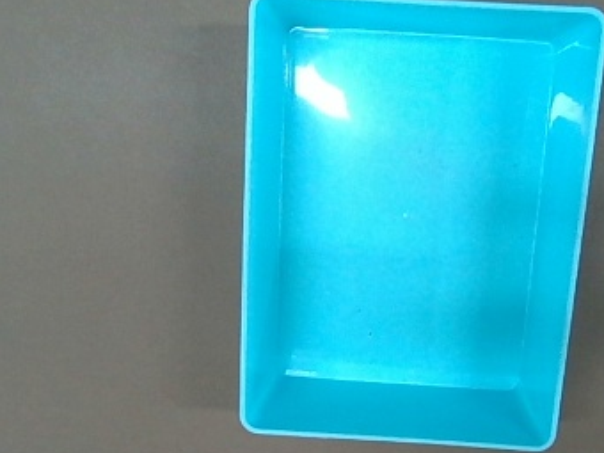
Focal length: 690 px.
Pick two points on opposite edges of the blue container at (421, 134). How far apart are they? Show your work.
True span ~ 24.7 cm
Edges: (246, 210), (581, 230)
Span in the image = sqrt((581 - 246)**2 + (230 - 210)**2) = 336 px
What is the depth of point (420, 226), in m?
0.592
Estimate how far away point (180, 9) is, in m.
0.558
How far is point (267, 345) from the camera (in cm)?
57.1
